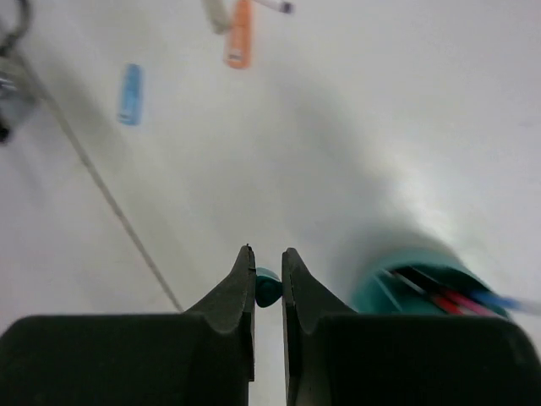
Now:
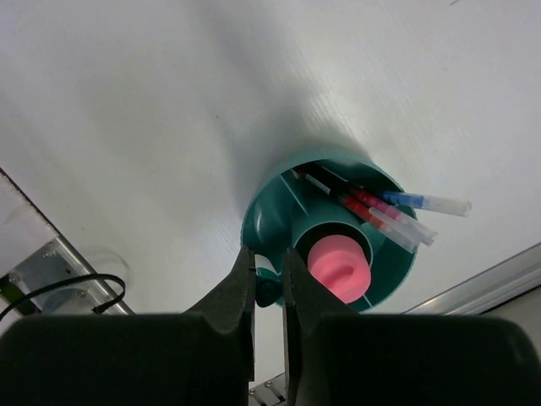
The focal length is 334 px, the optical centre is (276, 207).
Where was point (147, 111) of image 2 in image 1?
[265, 217]
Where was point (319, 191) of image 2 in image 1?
[413, 291]
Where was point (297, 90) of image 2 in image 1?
[388, 200]
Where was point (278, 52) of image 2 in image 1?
[371, 171]
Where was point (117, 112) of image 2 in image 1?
[242, 218]
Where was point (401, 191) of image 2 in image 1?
[488, 290]
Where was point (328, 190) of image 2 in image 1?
[421, 291]
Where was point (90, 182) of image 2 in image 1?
[216, 271]
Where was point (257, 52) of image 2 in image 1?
[354, 173]
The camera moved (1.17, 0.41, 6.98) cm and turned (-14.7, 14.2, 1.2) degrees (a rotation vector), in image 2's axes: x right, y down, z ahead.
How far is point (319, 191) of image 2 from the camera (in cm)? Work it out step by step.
Same point in image 1: (413, 291)
Lens distortion: small
Corrected for the turn = (413, 291) rotated by (14.7, -14.2, -1.2) degrees = (321, 199)
Shift in y = 199 − 191 = 8 px, too small to triangulate
Estimated depth ≈ 29.7 cm
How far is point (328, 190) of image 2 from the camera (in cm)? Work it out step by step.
Same point in image 1: (421, 291)
Lens distortion: small
Corrected for the turn = (421, 291) rotated by (14.7, -14.2, -1.2) degrees = (328, 199)
Shift in y = 199 − 190 = 9 px, too small to triangulate
Estimated depth ≈ 28.4 cm
